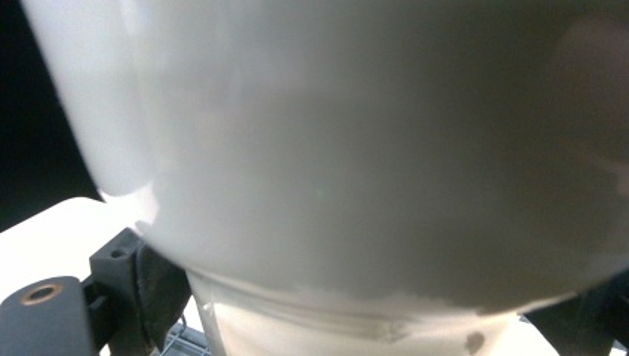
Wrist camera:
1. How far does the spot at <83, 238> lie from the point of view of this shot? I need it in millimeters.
408 millimeters.
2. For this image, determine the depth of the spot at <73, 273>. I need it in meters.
0.36 meters.
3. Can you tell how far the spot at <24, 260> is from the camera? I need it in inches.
15 inches.
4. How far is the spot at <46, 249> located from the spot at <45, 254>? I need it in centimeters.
1 centimeter.
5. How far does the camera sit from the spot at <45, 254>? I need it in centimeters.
38 centimeters.
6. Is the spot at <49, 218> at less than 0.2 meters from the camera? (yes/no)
No.
